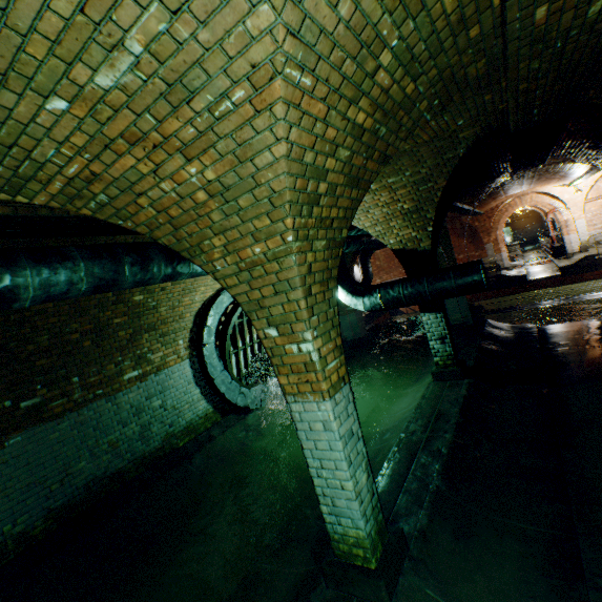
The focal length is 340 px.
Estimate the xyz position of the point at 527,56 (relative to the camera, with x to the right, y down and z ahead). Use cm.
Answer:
(205, -222, 301)

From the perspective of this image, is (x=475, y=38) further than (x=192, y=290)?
No

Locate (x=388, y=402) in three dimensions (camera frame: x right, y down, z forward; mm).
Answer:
(1998, 2332, 7796)

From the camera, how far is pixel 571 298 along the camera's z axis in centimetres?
1200

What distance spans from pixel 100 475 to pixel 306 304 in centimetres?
552

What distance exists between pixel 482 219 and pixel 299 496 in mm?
22977

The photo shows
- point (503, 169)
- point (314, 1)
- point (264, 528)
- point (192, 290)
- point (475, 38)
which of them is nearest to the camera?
point (314, 1)

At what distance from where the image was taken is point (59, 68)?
1695mm

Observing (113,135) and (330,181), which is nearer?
(113,135)

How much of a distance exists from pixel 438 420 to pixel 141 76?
236 inches

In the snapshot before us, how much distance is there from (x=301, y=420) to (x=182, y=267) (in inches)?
115

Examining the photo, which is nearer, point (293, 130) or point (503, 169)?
point (293, 130)

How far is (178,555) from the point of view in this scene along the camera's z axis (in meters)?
4.97

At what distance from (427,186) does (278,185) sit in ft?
15.2

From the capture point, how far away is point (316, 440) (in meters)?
3.09

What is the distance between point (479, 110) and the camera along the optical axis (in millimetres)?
4351

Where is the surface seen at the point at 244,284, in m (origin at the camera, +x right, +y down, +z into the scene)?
(-0.50, -0.15, 2.94)

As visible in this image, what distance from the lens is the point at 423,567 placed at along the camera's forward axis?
3221 mm

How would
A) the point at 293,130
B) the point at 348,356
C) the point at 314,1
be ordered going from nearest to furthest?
the point at 314,1, the point at 293,130, the point at 348,356

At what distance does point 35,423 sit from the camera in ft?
17.1

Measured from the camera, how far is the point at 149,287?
6.65 metres

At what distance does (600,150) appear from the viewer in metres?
8.09

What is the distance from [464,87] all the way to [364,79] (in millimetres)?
1782
